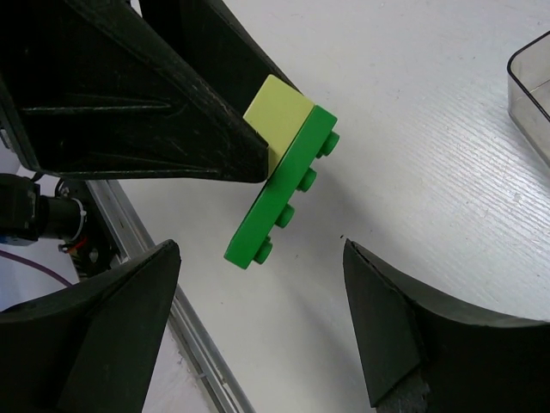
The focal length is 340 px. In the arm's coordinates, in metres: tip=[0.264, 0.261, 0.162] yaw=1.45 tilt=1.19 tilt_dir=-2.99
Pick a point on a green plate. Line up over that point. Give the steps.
Green plate: at (284, 202)
Going straight down, the gripper lands at: (370, 266)
Offset right in the picture ≈ 0.027 m (as if seen from straight overhead; perspective puts the point's pixel left of the landing spot)
Offset up in the picture ≈ 0.013 m
Picture right, in the arm's axes = (cos(yaw), sin(yaw)) = (cos(1.45), sin(1.45)) = (0.121, 0.993)
Picture up, in the arm's axes = (-sin(yaw), cos(yaw)) = (-0.993, 0.121)
Move = offset right × picture right + offset up × picture up = 0.027 × (0.121, 0.993) + 0.013 × (-0.993, 0.121) = (-0.010, 0.028) m
New position = tip + move = (0.264, 0.261) + (-0.010, 0.028) = (0.254, 0.289) m
Distance to move = √((-0.010)² + 0.028²) = 0.030 m
Already lined up (within 0.02 m)? 0.030 ≥ 0.02, so no
